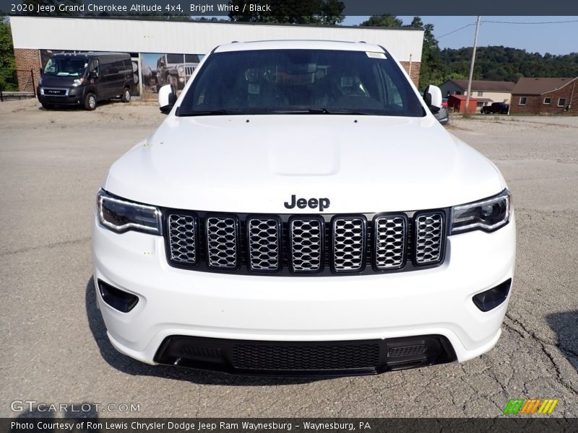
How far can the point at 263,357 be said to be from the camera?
213 cm

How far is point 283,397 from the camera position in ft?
8.21

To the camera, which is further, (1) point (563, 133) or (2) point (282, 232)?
(1) point (563, 133)

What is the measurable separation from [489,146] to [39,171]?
1009 centimetres

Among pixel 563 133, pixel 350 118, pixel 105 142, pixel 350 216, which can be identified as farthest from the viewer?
pixel 563 133

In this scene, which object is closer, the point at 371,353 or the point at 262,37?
the point at 371,353

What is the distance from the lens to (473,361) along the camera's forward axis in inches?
111

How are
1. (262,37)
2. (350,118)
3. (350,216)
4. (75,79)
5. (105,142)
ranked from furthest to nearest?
1. (262,37)
2. (75,79)
3. (105,142)
4. (350,118)
5. (350,216)

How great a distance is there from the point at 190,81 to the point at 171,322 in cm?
225

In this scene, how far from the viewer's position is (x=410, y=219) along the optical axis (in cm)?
209

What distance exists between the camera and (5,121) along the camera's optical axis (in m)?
16.3

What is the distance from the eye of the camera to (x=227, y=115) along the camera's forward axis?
324 centimetres

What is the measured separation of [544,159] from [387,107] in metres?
8.14

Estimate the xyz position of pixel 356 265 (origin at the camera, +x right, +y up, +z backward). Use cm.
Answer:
(30, -22, -209)

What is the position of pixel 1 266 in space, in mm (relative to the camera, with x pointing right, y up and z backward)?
(-2458, -429, -4066)

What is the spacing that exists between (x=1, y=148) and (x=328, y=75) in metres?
9.63

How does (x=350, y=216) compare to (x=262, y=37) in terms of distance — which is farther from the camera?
(x=262, y=37)

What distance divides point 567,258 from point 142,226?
12.9 ft

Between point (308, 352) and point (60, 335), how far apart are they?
1813 mm

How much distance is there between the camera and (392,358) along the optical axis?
2.13 metres

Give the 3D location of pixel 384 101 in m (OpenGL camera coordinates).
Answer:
(0.70, 0.84, -3.47)

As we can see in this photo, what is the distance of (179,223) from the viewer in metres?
2.11

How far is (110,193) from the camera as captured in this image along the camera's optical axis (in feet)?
7.57
